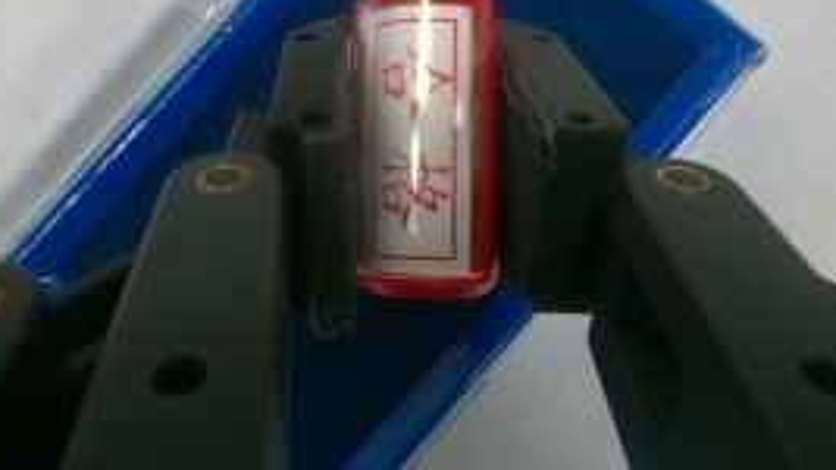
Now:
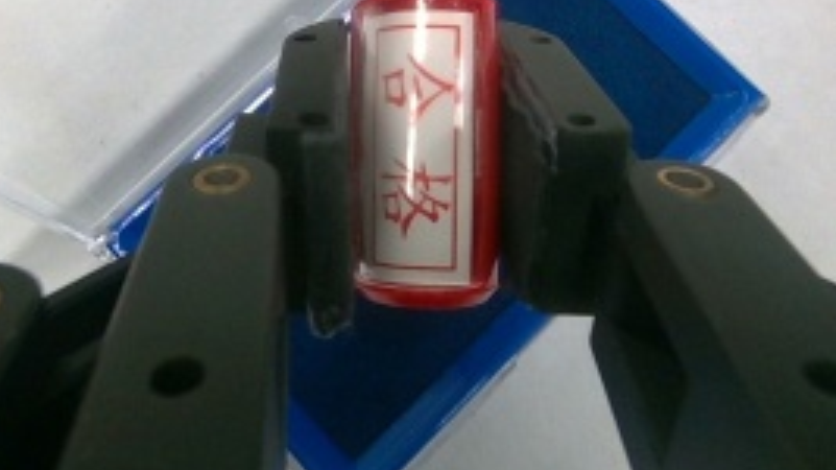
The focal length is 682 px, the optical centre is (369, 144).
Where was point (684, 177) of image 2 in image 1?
on the gripper
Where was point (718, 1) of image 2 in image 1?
out of view
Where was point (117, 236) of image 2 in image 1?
hidden
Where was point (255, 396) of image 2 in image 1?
on the gripper
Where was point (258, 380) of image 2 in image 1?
on the gripper
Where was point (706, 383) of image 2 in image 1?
on the gripper
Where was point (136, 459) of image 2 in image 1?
on the gripper
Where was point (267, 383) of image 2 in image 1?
on the gripper
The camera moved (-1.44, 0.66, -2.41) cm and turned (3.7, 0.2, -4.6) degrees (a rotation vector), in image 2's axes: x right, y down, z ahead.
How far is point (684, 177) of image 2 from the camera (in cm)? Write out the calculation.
Same point in image 1: it moves with the camera, so can't triangulate
Estimated depth ≈ 8.2 cm
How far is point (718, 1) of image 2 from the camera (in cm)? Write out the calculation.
Same point in image 1: out of view, so can't triangulate
Estimated depth ≈ 17.6 cm
